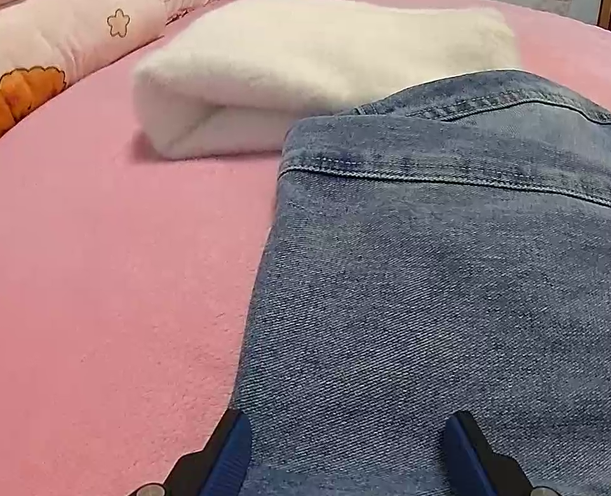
The distance between the camera and the surface at (46, 138) comes out to 32 centimeters.
Ranking the surface at (460, 259) and the folded white blanket seen at (319, 61) by depth, the farther comes out as the folded white blanket seen at (319, 61).
In this image, the depth of the surface at (221, 307) is roughly 14 centimeters.
The 3D distance between the surface at (415, 93) and the folded white blanket seen at (319, 61) comes to 5 centimeters.
The distance between the lens and the surface at (184, 146) is 23 centimeters.
Out of the surface at (477, 253) and the surface at (542, 127), the one further from the camera is the surface at (542, 127).
The surface at (415, 93) is at a depth of 19 centimeters.
